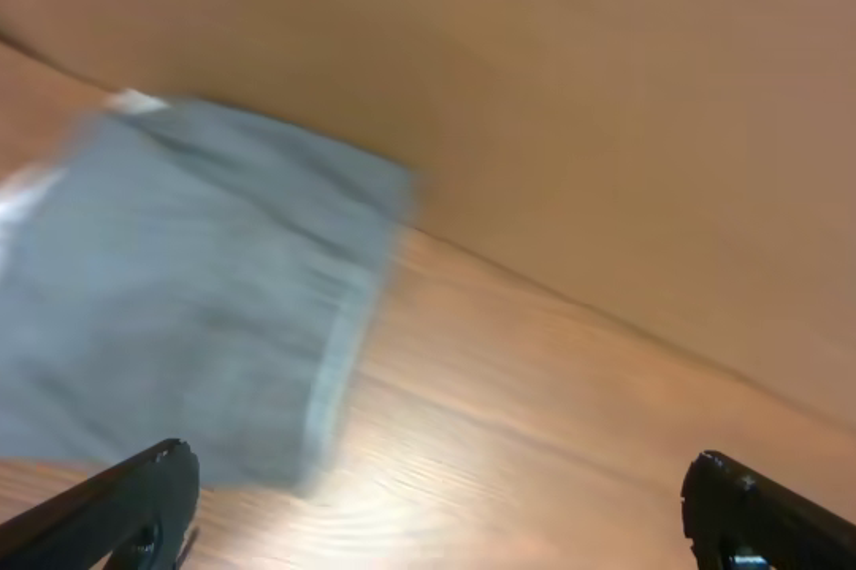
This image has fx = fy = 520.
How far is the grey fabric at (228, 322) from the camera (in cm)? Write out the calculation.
Real span ≈ 25.9 cm
Edges: (12, 250), (350, 363)
Span in the image = √((350 − 12)² + (363 − 250)²) = 356 px
Depth = focal length × real span ÷ span in the image = 520 × 25.9 ÷ 356 = 37.8 cm
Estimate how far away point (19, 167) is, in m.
0.433
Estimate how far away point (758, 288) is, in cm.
45.5
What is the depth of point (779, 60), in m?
0.272
